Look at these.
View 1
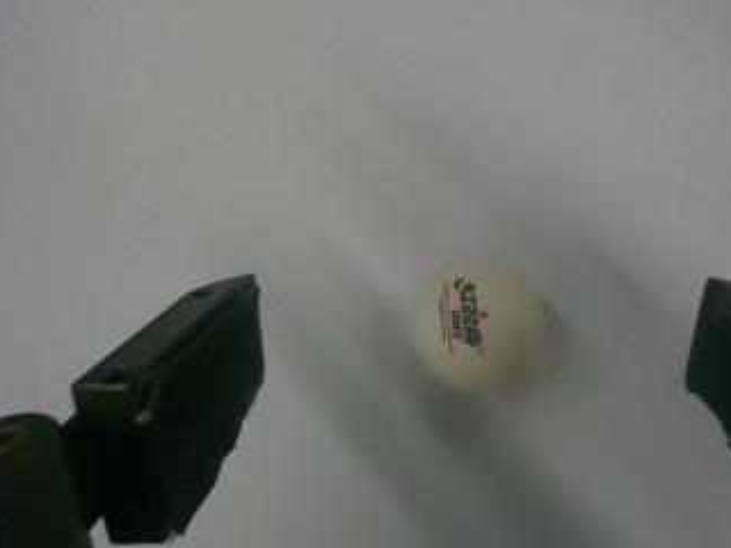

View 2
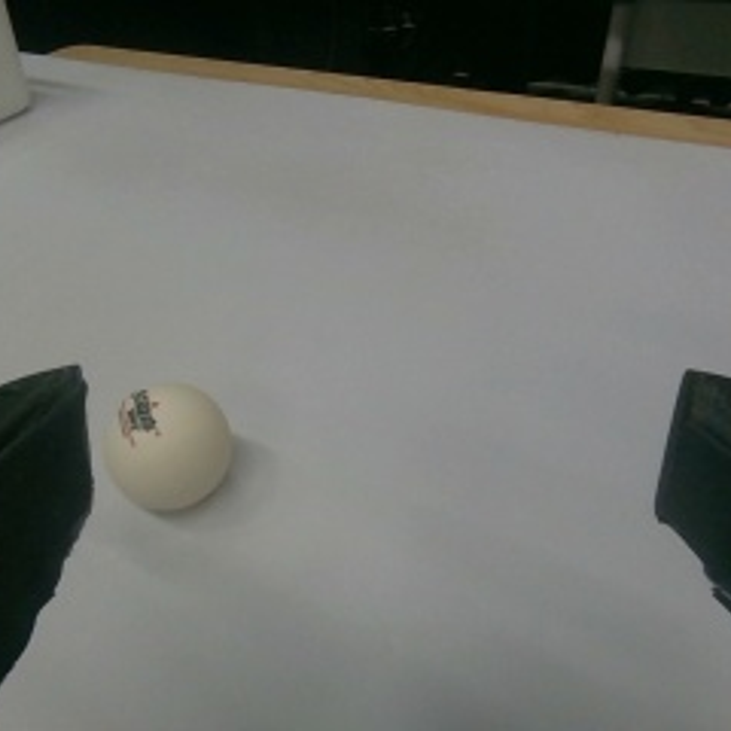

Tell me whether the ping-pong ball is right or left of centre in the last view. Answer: Left
